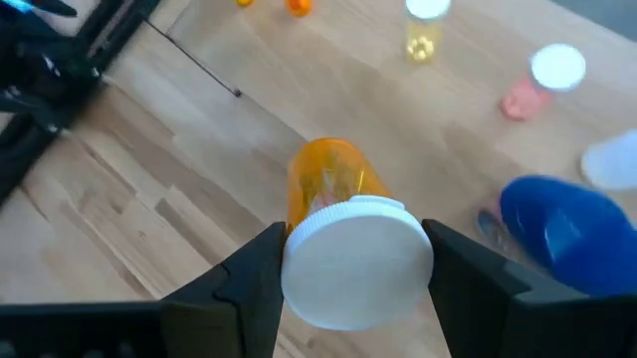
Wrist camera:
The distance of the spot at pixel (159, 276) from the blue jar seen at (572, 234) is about 45.9 cm.
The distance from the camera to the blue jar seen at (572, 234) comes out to 14.0 cm.
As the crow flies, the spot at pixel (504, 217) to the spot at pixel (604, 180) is 10.1 cm.
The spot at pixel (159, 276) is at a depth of 43.7 cm.
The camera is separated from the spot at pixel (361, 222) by 8.5 cm.
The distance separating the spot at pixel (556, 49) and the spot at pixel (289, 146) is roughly 30.5 cm.
